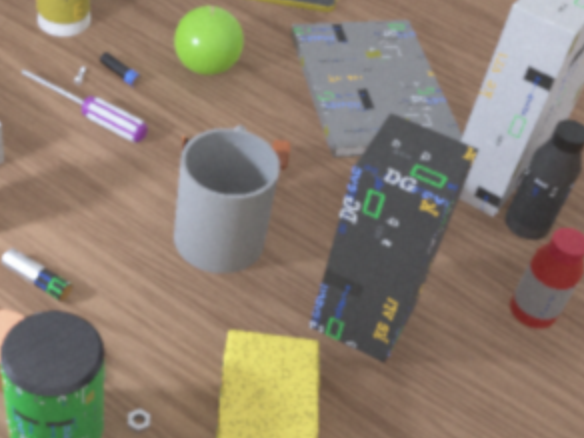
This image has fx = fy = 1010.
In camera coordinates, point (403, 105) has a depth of 107.9 centimetres.
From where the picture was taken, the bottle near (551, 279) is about 87.3 centimetres away.
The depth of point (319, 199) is 98.8 centimetres.
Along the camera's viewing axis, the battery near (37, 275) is 85.3 centimetres out.
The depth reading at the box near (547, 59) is 87.5 centimetres.
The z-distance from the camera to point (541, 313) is 90.3 centimetres.
